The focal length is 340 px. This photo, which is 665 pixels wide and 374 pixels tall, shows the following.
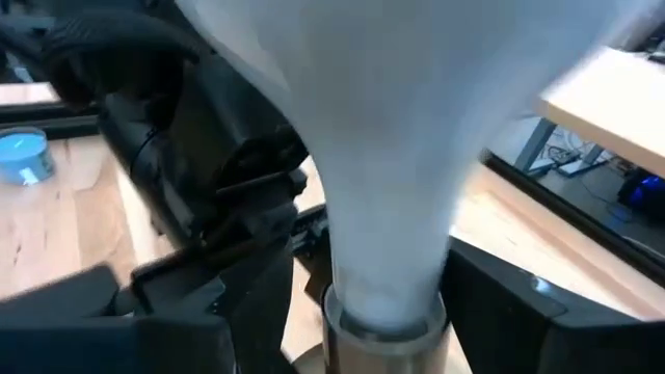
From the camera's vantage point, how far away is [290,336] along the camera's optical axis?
0.285 m

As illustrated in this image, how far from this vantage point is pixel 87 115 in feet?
1.451

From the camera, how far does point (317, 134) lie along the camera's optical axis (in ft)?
0.230

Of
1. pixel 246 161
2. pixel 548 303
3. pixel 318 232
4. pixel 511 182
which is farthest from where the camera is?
pixel 511 182

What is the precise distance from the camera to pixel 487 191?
52.1cm

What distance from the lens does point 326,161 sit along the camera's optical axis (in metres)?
0.074

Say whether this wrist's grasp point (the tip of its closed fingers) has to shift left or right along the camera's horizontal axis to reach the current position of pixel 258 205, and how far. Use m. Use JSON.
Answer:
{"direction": "left", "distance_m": 0.042}

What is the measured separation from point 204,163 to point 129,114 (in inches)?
2.60

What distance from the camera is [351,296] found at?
95 millimetres

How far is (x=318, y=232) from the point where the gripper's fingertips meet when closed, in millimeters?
57

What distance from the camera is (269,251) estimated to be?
9.0 cm

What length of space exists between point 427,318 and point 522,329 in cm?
3.2

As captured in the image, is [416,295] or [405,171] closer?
[405,171]

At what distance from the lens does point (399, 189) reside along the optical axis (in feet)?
0.235

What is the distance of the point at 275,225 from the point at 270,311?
63 mm

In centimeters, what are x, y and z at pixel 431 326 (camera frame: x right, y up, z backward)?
(2.7, -3.8, -9.4)

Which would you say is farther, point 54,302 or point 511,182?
point 511,182

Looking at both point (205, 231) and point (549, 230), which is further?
point (549, 230)

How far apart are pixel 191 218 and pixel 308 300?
0.211 m

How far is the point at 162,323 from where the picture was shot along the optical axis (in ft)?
0.126

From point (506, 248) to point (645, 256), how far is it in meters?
0.195

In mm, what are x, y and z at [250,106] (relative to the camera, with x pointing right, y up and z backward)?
(-28, 28, -113)

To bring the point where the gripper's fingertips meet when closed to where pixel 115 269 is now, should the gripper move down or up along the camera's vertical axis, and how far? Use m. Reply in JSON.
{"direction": "down", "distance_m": 0.052}

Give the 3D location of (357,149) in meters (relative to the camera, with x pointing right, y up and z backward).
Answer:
(0.005, 0.008, -0.068)

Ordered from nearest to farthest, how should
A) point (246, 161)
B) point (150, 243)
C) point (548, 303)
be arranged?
point (548, 303)
point (246, 161)
point (150, 243)

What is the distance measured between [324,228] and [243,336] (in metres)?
0.103

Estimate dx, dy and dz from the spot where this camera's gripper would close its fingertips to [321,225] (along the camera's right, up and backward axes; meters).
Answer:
(-0.017, 0.002, -0.055)
